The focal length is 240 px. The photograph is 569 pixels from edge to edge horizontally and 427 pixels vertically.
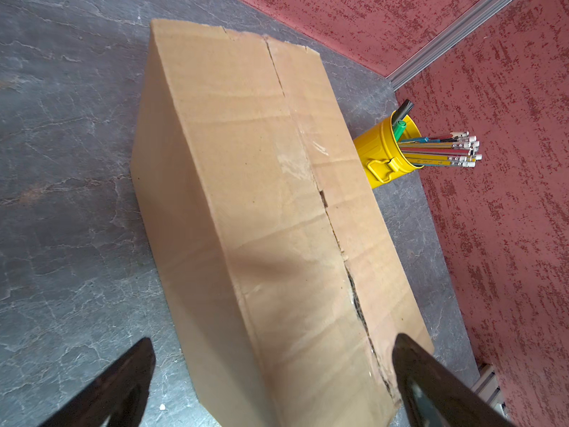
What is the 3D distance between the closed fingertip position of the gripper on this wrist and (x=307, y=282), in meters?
0.040

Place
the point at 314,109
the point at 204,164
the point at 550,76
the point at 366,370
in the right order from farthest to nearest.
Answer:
the point at 550,76 → the point at 314,109 → the point at 366,370 → the point at 204,164

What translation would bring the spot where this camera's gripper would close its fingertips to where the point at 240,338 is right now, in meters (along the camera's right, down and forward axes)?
(-0.016, 0.004, 0.017)

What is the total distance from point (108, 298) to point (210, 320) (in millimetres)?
132

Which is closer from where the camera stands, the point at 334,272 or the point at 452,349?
the point at 334,272

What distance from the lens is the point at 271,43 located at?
156 mm

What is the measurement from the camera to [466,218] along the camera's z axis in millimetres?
608

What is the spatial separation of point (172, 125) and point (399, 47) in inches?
28.56

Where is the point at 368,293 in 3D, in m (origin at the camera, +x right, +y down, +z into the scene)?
(0.051, 0.045, 0.149)

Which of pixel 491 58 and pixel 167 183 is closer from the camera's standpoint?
pixel 167 183

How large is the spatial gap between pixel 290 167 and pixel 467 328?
2.322ft

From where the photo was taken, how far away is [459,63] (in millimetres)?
617

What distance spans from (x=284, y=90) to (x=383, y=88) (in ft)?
2.012

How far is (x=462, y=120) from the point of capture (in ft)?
2.011

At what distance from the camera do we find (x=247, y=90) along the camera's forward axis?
13.6 centimetres

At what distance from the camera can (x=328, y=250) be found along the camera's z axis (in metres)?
0.139

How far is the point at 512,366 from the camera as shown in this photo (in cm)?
54.6

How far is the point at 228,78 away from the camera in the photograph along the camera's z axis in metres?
0.131

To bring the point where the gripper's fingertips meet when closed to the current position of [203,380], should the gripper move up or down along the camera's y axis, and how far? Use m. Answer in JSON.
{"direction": "down", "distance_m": 0.073}

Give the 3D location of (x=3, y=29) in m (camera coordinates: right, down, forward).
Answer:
(-0.264, -0.162, 0.212)

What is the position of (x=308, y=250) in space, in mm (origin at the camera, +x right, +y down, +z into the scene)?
(13, 19, 132)

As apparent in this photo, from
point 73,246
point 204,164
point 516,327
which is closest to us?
point 204,164

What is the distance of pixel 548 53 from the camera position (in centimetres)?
49.9

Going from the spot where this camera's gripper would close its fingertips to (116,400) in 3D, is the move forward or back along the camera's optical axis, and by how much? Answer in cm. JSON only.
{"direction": "back", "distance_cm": 2.3}

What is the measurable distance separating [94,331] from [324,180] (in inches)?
8.68

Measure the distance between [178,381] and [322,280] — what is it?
18.6 cm

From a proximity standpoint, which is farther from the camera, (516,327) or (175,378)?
(516,327)
